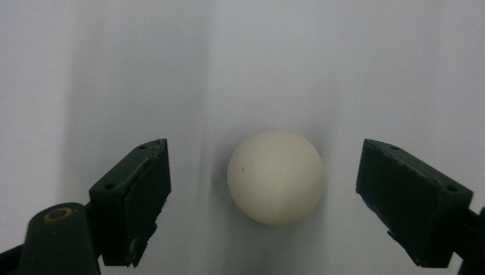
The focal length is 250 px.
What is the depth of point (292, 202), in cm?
9.0
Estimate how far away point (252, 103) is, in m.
0.127
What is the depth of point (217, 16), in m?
0.129
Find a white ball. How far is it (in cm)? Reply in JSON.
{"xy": [275, 170], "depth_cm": 9.0}
